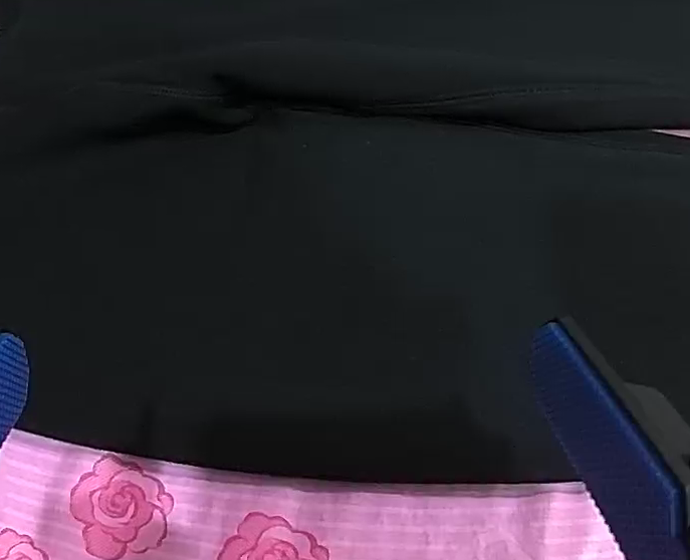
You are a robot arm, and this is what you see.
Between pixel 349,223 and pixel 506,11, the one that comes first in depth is pixel 349,223.
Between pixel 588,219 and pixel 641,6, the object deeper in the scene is pixel 641,6.
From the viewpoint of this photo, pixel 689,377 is 22 cm away.
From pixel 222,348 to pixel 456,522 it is 11 cm.
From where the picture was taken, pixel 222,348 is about 23 cm away.
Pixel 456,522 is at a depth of 20 cm.
